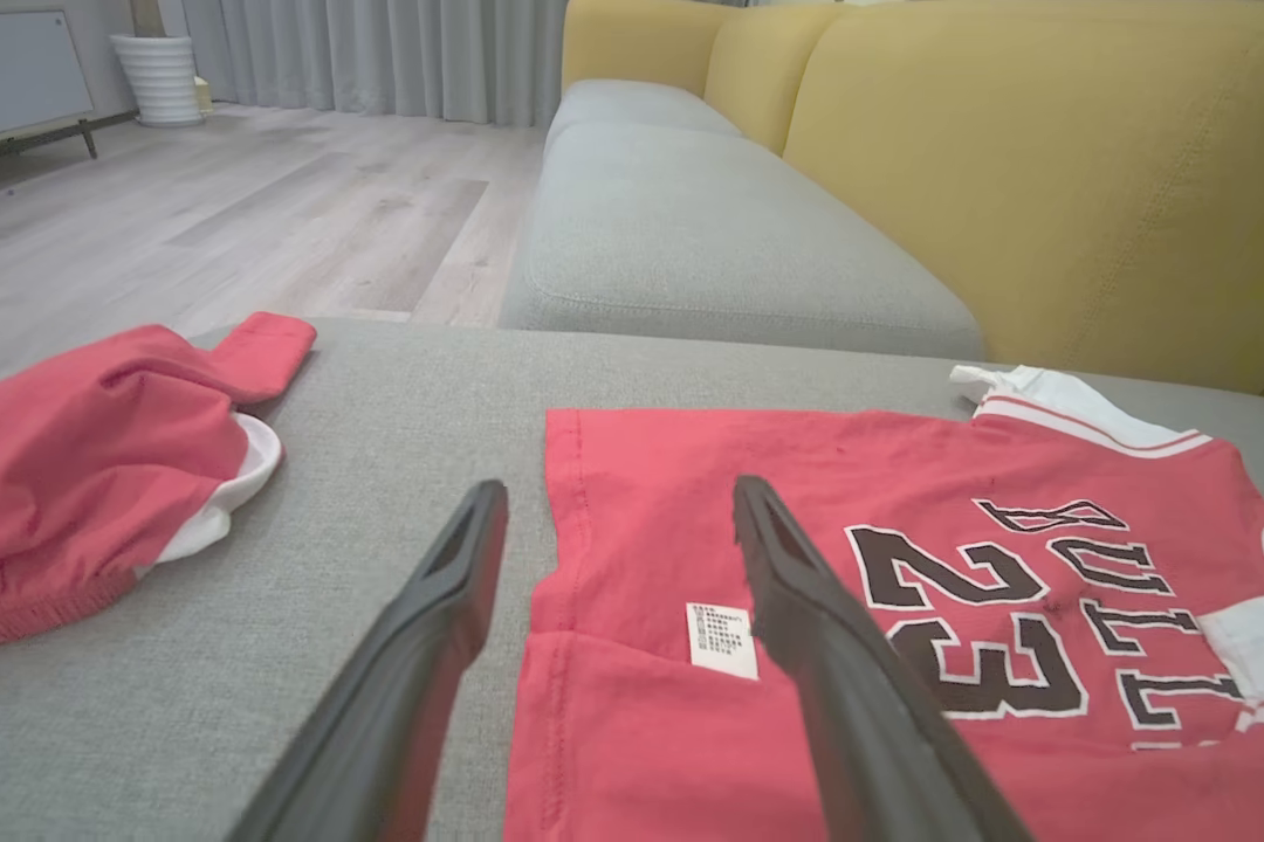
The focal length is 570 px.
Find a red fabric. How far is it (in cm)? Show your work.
Pixel: (35, 489)
Opposite edges: (45, 361), (141, 565)
Apparent span = √((141 − 45)² + (565 − 361)²) = 225 px
True span ≈ 8.6 cm
Depth = focal length × true span / apparent span = 570 × 8.6 / 225 = 21.8 cm
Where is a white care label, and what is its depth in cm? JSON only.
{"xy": [722, 647], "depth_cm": 21.3}
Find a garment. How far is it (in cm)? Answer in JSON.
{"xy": [1117, 609], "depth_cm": 24.8}
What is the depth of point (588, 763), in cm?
17.6
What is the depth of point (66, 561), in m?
0.203
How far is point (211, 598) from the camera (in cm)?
22.3
